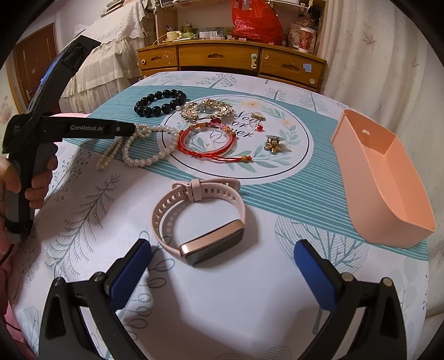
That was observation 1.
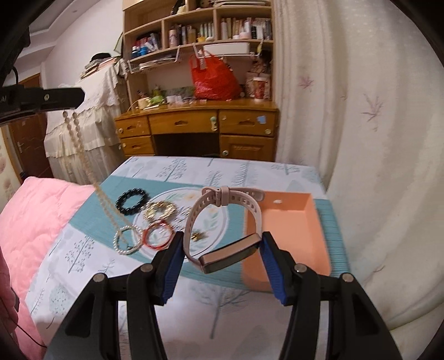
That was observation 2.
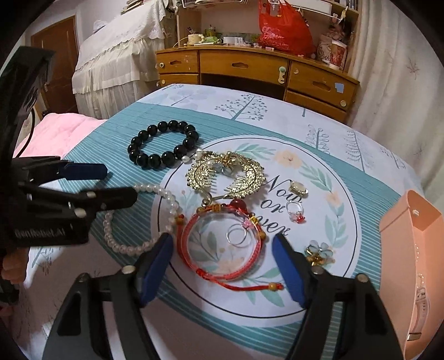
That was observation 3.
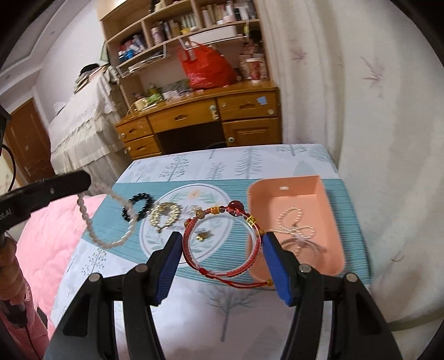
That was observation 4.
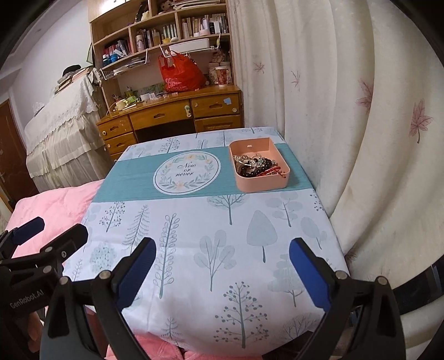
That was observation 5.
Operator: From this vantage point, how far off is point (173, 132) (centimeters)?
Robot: 121.8
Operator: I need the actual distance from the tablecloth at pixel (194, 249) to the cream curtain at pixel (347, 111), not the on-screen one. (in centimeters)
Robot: 37.3
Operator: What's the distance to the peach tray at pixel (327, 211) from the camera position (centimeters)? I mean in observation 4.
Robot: 22.5
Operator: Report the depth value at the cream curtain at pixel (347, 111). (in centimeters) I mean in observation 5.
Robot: 20.4
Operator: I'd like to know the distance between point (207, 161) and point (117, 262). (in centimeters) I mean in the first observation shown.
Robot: 12.2
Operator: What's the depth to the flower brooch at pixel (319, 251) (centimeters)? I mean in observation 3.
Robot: 11.5
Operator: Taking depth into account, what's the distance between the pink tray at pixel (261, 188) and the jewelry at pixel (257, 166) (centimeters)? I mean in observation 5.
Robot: 6.1
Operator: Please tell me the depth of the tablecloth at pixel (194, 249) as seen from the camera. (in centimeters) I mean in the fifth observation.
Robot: 30.6
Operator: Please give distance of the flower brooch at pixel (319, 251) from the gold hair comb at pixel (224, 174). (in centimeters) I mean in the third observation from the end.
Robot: 11.2
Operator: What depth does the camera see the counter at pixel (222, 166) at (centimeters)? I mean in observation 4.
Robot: 42.9
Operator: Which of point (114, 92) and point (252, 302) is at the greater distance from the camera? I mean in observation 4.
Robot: point (114, 92)
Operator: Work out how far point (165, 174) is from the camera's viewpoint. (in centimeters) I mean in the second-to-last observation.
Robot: 46.5
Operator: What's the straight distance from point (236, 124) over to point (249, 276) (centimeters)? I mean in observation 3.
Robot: 19.7
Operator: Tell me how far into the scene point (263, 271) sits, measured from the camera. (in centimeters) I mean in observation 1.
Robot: 10.4
